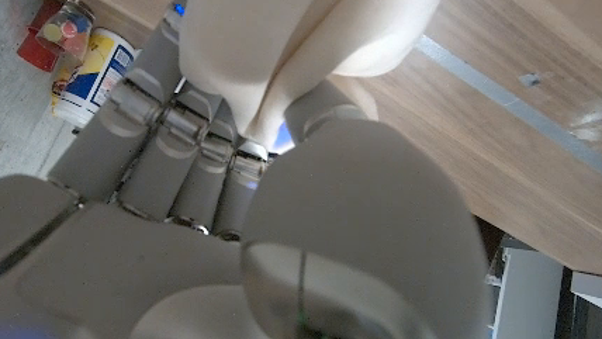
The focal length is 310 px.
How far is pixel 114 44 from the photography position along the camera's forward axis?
0.636 meters

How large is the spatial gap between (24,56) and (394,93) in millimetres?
755

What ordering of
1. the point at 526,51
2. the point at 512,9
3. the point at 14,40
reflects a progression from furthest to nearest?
1. the point at 14,40
2. the point at 526,51
3. the point at 512,9

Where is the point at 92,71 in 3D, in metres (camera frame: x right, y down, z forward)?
(-0.469, -0.204, 0.614)

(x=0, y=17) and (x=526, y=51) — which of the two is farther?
(x=0, y=17)

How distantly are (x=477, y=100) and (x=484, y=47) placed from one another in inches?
3.22

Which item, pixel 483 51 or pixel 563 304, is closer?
pixel 483 51

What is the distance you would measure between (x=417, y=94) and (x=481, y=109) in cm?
6.4

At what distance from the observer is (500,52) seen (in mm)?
300

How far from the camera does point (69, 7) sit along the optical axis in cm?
55.3

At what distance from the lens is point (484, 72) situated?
32.8cm

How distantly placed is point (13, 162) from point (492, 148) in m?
1.209

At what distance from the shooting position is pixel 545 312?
2.025 meters

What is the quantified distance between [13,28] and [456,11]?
2.690ft

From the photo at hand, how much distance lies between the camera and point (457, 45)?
304 millimetres

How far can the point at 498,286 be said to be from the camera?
191.2 centimetres

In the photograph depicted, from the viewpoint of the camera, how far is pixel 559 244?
724 millimetres

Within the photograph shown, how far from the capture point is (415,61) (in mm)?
338

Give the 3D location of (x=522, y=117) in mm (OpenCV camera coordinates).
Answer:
(224, -52, 376)

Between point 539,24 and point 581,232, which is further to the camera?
point 581,232

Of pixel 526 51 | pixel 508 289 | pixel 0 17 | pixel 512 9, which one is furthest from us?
pixel 508 289

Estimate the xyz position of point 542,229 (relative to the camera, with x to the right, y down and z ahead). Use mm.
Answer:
(434, 101, 687)

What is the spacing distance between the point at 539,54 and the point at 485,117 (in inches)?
4.27
